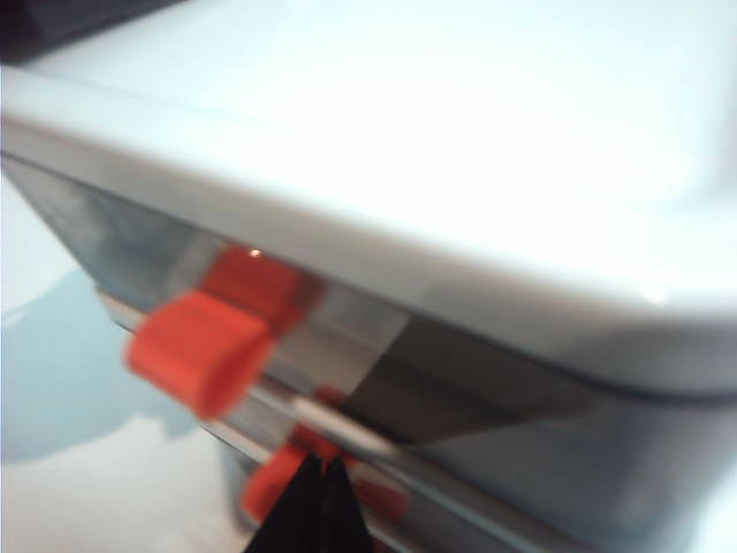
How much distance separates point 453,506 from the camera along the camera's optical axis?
0.08 m

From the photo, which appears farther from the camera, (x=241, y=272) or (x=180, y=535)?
(x=180, y=535)

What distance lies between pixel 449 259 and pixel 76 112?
2.19 inches

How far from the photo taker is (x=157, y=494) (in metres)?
0.20

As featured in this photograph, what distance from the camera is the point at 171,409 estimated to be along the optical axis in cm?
22.4

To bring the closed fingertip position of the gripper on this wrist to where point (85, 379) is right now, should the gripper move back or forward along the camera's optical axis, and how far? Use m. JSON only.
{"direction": "forward", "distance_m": 0.147}

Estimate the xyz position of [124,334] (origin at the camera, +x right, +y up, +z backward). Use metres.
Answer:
(-0.123, -0.029, -0.259)

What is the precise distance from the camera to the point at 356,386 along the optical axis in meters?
0.08

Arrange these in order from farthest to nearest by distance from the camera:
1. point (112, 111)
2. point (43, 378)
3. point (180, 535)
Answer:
1. point (43, 378)
2. point (180, 535)
3. point (112, 111)

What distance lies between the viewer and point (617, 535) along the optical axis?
0.07 m

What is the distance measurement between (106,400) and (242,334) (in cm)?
19.6

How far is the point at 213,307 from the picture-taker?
76 millimetres

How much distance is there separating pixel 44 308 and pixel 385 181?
29.7 cm

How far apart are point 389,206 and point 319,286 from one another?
0.75 inches

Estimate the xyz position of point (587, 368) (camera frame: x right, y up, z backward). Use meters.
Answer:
(0.017, -0.008, -0.043)

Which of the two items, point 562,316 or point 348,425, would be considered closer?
point 562,316

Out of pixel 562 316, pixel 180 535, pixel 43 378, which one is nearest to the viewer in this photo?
pixel 562 316

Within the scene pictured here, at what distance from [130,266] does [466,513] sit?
0.07 m

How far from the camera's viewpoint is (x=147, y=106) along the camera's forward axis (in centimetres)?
6.6

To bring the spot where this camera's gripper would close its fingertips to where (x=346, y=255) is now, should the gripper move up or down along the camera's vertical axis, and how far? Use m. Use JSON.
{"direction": "up", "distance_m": 0.039}

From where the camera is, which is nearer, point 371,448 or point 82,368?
point 371,448

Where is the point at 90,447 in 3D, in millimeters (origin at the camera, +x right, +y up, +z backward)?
(-118, -71, -217)

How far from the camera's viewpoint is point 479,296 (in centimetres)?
4.4

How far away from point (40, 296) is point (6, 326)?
2.2 cm

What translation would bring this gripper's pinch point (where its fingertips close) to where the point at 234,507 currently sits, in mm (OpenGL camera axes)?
(-42, -47, -94)

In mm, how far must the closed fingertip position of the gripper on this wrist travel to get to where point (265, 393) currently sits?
19

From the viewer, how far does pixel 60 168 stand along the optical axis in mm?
77
